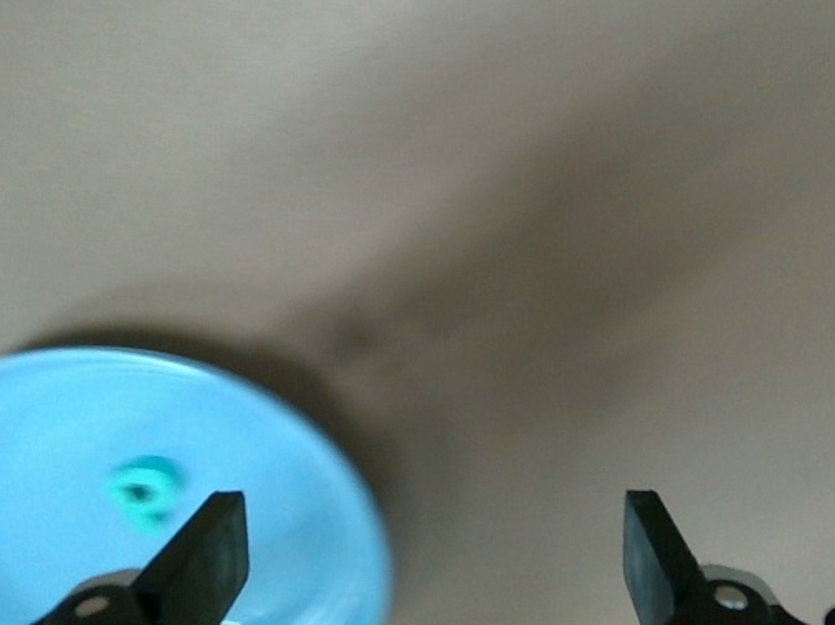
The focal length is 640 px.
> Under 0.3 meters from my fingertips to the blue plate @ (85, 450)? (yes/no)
yes
